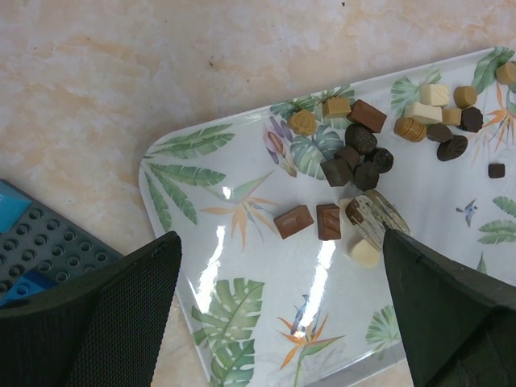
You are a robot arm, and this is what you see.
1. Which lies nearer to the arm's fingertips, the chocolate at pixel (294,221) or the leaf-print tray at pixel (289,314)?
The chocolate.
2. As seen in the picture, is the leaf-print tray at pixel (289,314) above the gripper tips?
No.
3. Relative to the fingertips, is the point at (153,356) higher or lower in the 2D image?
Lower.
